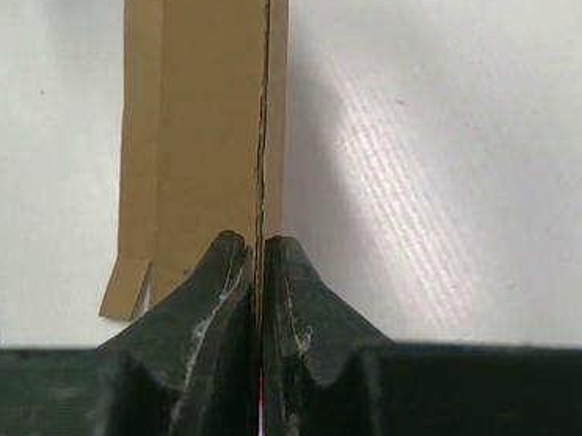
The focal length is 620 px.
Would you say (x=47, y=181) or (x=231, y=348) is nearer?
(x=231, y=348)

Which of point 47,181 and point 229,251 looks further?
point 47,181

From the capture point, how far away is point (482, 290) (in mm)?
360

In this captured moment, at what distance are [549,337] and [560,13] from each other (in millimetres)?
205

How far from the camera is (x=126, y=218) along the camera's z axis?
383mm

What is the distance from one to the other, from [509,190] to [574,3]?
0.13 meters

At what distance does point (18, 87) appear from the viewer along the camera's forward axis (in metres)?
0.45

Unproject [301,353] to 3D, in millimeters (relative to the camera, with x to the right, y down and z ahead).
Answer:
(1, 17, 78)

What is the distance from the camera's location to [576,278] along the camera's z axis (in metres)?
0.35

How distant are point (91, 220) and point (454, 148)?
241 mm

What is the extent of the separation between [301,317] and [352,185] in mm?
299

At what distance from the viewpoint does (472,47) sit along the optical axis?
15.62 inches

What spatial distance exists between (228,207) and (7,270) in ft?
0.64

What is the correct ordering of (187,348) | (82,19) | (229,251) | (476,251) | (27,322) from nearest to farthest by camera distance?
(187,348), (229,251), (476,251), (27,322), (82,19)

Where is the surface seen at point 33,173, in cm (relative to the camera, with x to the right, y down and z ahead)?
(-18.2, -3.2, 42.8)

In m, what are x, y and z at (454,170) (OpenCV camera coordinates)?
(0.100, -0.030, 0.380)

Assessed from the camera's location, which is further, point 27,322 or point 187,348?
point 27,322

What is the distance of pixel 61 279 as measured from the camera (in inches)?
15.92

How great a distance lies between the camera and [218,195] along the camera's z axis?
31.8cm

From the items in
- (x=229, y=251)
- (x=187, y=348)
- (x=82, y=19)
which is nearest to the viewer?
(x=187, y=348)

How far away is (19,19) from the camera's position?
18.29 inches

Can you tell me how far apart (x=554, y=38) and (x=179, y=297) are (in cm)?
36.6

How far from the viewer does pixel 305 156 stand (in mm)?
398
